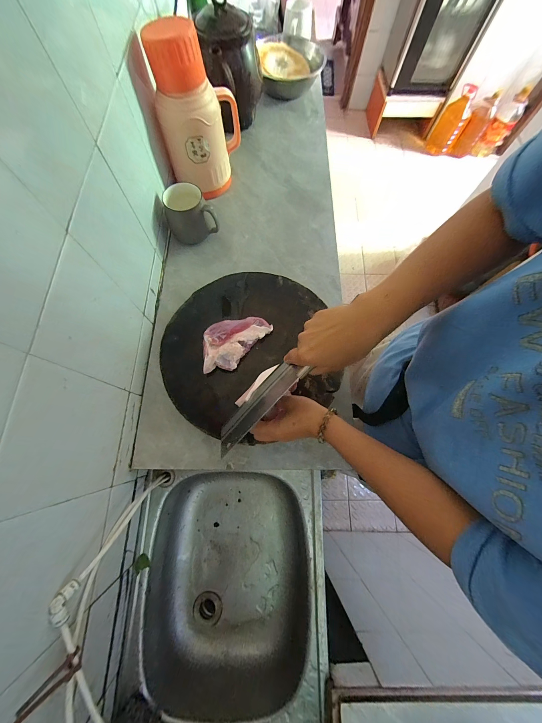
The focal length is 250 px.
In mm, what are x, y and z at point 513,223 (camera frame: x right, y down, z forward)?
(215, -122, 221)

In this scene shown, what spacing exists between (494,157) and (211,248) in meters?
2.427

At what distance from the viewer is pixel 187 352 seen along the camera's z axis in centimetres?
46.7

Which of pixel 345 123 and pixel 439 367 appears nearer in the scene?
pixel 439 367

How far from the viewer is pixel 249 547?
1.899 feet

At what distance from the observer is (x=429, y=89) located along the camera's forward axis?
1534 millimetres

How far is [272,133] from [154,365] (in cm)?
73.7

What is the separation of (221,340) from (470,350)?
0.347 metres

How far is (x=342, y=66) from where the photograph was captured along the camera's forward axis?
6.017 feet

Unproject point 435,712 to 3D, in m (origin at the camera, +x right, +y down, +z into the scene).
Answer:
(0.254, 0.543, 0.386)

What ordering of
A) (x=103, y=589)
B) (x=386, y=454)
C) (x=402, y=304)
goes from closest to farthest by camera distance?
1. (x=402, y=304)
2. (x=386, y=454)
3. (x=103, y=589)

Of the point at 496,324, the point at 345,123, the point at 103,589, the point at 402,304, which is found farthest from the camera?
the point at 345,123

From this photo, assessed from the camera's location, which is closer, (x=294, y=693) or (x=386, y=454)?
(x=386, y=454)

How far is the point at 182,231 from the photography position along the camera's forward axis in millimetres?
560

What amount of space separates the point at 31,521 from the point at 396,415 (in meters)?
0.446

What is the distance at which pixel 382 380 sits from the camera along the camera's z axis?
15.61 inches

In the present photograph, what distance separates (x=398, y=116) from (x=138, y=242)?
2.188 m

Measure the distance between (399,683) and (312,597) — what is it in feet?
0.581

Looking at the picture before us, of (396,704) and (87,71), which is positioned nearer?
(87,71)

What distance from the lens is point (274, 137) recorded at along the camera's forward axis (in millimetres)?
709

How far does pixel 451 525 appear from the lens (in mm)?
236

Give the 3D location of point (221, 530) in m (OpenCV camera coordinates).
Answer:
(-0.116, 0.397, 0.587)

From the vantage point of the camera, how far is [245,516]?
0.596m
